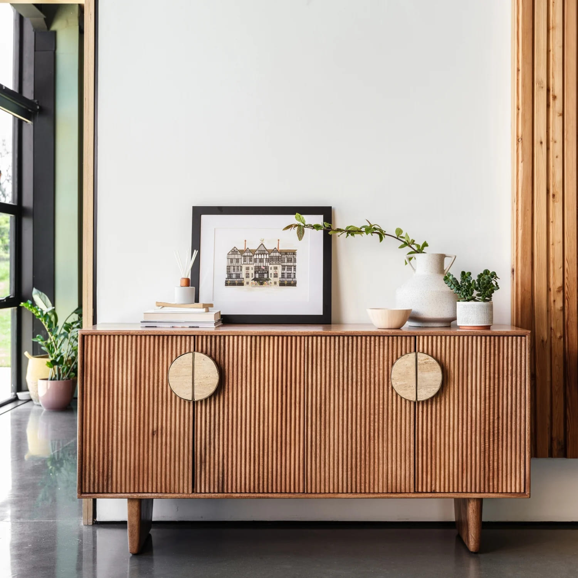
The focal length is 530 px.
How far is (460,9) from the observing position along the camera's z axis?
8.01 ft

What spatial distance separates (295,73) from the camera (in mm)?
2453

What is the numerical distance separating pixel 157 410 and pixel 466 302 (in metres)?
1.28

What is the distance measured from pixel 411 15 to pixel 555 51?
669mm

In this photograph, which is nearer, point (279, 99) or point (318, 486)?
point (318, 486)

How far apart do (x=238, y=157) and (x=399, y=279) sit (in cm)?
94

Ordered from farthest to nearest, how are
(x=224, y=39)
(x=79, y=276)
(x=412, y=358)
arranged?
(x=79, y=276) → (x=224, y=39) → (x=412, y=358)

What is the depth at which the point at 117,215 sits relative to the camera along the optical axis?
246 centimetres

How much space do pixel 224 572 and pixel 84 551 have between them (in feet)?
2.02

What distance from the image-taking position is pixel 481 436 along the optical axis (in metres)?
2.03

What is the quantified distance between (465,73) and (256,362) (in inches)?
64.6

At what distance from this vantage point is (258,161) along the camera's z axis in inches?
96.7

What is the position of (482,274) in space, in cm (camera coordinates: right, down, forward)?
(79, -6, 215)

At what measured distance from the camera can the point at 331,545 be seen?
2230 millimetres

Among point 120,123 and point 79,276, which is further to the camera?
point 79,276

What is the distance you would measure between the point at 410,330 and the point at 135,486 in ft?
4.00

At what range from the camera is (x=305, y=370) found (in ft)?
6.68

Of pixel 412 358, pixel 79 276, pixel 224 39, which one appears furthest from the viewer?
pixel 79 276

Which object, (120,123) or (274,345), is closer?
(274,345)

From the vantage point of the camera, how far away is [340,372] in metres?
2.04

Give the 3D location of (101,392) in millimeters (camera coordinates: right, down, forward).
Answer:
(-721, 399, 2035)

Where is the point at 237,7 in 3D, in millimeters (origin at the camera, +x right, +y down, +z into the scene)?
(-238, -1301, 2445)

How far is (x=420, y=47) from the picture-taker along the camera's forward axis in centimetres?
245
